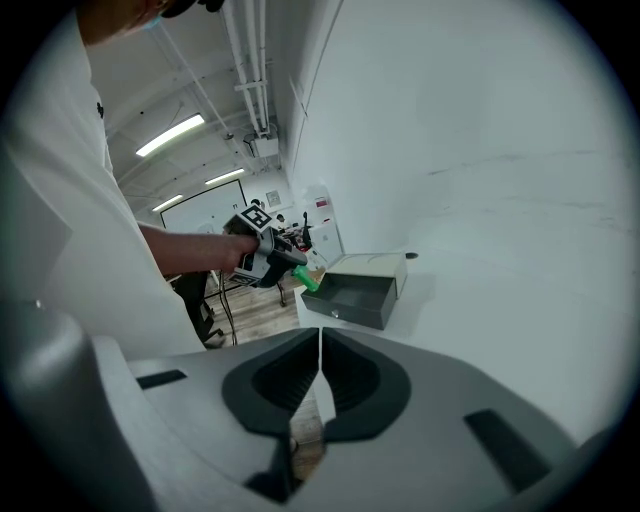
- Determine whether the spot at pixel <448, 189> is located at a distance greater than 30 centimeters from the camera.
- Yes
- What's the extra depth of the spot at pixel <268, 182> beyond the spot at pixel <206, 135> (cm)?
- About 220 centimeters
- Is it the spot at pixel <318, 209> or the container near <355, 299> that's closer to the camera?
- The container near <355, 299>
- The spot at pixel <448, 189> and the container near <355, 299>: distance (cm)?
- About 49 centimeters
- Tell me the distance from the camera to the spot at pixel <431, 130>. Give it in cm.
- About 37 centimeters
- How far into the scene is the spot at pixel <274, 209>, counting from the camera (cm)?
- About 456 centimeters
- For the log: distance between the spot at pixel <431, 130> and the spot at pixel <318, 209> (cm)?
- About 131 centimeters
